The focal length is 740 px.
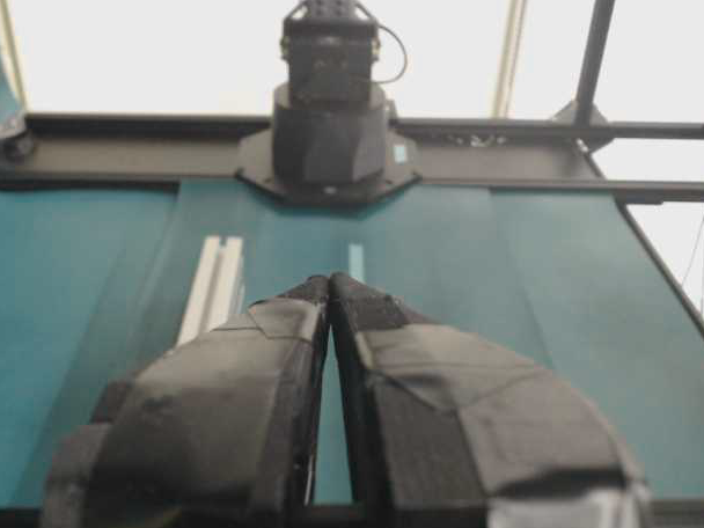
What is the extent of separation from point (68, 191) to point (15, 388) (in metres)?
0.336

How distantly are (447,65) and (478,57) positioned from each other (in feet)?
0.245

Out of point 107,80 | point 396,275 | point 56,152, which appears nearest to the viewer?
point 396,275

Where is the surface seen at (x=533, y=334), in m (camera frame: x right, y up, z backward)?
(0.154, -0.059, -0.629)

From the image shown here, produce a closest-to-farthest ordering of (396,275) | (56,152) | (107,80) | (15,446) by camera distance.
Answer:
(15,446) → (396,275) → (56,152) → (107,80)

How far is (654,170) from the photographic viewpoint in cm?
102.2

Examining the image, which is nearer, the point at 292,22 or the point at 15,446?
the point at 15,446

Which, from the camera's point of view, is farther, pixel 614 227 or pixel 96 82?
pixel 96 82

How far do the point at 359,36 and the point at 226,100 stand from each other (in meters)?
0.965

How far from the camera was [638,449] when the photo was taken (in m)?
0.536

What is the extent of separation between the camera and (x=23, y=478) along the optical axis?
0.478m

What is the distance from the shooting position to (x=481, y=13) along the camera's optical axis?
1669mm

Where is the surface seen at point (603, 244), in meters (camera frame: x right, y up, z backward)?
(0.267, 0.020, -0.787)

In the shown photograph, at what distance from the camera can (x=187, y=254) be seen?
0.720 m

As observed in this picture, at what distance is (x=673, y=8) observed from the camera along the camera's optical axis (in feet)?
5.041

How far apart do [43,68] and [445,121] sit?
1.060 meters

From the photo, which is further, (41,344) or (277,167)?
(277,167)

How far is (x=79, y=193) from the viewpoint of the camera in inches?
32.51

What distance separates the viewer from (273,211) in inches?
31.31

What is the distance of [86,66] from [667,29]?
1.273m

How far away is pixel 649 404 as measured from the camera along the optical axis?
0.578m

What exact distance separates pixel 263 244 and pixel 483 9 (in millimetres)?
1151

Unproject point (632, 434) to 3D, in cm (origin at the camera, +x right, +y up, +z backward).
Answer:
(20.7, -12.6, -54.9)
